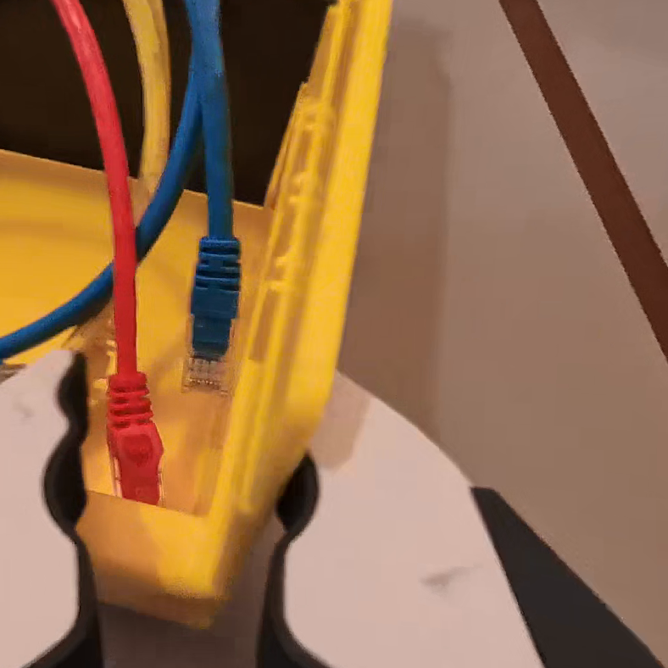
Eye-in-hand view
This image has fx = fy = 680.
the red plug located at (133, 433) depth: 145 mm
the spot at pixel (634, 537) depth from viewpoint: 213 mm
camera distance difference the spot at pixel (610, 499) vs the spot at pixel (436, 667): 149 mm
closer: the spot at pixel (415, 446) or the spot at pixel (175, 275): The spot at pixel (415, 446)
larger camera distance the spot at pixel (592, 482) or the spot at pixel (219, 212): The spot at pixel (592, 482)
